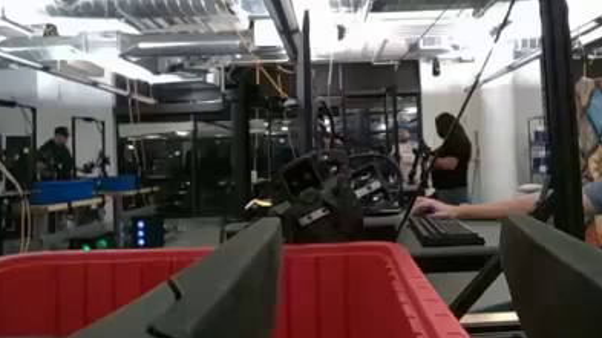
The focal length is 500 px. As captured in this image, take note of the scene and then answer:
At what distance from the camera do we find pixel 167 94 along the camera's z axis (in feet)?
19.24

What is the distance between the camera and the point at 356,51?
5.43 m

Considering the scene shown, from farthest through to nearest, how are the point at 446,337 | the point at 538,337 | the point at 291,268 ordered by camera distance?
the point at 291,268 → the point at 446,337 → the point at 538,337

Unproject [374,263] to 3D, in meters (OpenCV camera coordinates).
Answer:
(0.079, 0.100, 0.527)

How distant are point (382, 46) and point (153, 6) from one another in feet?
7.91

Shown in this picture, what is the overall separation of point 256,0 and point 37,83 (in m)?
2.56

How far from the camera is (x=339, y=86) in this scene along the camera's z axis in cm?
555.6

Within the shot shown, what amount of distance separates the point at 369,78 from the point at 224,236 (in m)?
4.52

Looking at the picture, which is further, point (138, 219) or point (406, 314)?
point (138, 219)

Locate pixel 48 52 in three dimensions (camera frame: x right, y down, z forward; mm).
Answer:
(-2507, -1166, 5080)

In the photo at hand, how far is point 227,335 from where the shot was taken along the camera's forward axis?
2.96 inches

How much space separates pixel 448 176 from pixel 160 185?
3.43 metres

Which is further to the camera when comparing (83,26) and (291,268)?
(83,26)

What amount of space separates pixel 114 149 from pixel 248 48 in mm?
1950

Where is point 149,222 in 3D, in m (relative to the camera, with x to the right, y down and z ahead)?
(-1.663, 0.586, 5.676)

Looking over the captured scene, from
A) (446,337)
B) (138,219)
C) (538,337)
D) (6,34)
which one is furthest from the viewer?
(138,219)

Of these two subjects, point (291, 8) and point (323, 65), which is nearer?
point (291, 8)

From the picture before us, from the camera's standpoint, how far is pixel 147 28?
5.17m

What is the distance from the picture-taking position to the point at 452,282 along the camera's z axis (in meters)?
1.23

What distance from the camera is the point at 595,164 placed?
147.86 inches

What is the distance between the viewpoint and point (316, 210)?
1.925 ft

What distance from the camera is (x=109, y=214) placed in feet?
18.16

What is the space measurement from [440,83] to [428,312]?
18.445ft
